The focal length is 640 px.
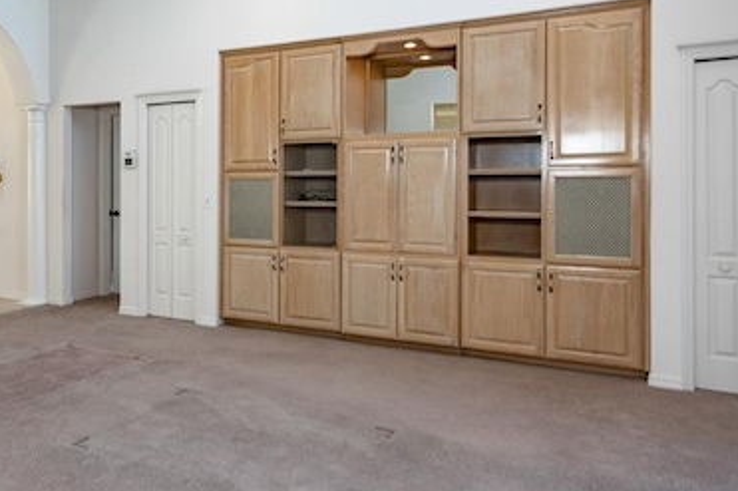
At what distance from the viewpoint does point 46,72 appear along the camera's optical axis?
6747mm

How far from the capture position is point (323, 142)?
19.1ft

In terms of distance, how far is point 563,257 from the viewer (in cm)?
505

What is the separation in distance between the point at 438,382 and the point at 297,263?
71.9 inches

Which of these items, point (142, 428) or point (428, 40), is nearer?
point (142, 428)

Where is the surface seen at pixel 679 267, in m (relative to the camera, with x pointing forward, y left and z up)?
(4.77, -2.05, -0.12)

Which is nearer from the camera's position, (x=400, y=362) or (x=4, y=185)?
(x=400, y=362)

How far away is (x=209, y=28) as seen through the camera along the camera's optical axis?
5984mm

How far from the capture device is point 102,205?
7.55 m

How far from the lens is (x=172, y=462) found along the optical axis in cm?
317

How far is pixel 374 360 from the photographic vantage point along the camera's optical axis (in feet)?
17.2

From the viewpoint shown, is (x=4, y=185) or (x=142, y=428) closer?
(x=142, y=428)

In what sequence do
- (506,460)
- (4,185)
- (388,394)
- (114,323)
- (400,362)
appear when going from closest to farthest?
(506,460) → (388,394) → (400,362) → (114,323) → (4,185)

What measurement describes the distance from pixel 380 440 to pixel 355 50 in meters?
3.36

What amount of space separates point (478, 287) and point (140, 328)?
3.14m

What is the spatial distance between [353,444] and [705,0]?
3663 millimetres

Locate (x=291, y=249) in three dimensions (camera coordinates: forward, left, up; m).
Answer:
(5.92, 0.73, -0.03)

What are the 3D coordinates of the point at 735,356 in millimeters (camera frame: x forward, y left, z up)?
(4770, -2362, -706)

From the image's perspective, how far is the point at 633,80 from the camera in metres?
4.77

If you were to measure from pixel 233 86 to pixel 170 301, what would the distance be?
2.32 meters

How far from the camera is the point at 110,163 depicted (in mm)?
7586

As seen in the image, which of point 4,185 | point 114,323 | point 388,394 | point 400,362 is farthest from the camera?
point 4,185

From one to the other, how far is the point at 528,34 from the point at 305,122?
1.99m
